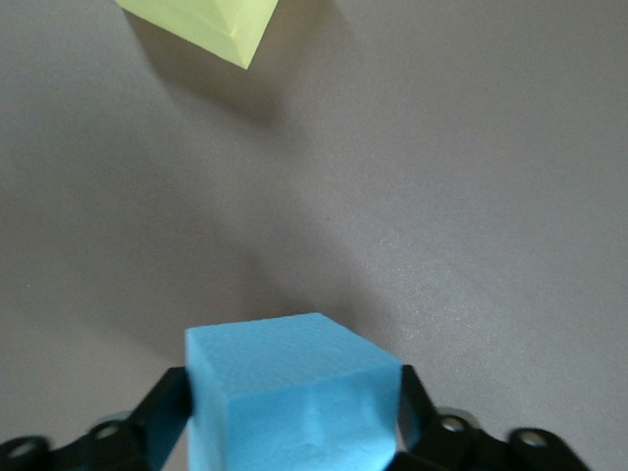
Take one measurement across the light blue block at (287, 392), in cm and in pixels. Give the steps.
Actual span ≈ 7.1 cm
Endpoints: (192, 392), (398, 392)
Span in pixels = 398 − 192 = 206 px
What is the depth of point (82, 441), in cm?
10.3
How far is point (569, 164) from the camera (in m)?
0.175
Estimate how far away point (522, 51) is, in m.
0.170
